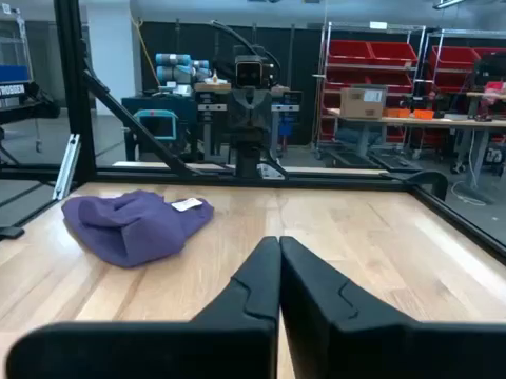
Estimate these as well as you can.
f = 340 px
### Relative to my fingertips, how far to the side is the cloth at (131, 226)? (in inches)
left: 6.2 inches

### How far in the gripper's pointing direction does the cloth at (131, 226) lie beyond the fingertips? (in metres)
0.287 metres

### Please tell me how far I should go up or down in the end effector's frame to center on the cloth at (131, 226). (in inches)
down: 5.3 inches

